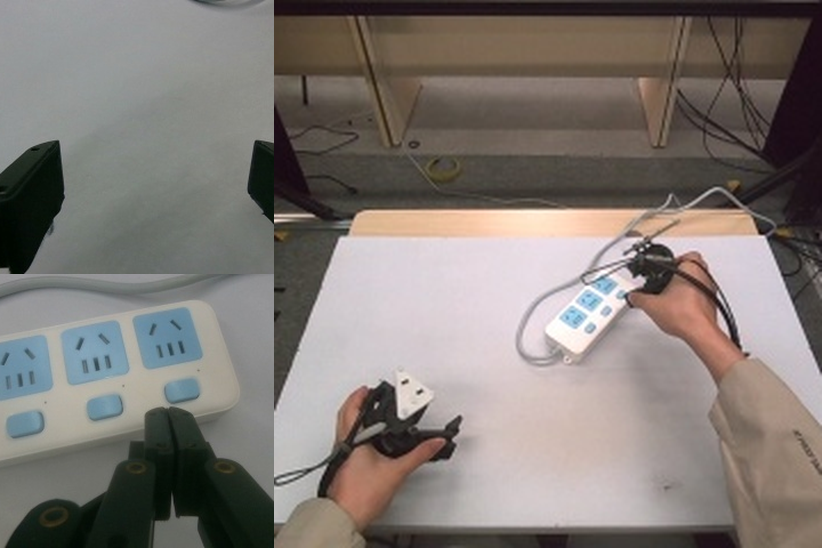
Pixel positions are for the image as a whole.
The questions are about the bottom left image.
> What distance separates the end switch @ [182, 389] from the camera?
13 centimeters
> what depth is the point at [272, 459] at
15 centimeters
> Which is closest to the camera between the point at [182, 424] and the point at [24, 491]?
the point at [182, 424]
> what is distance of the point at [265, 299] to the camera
18 centimeters
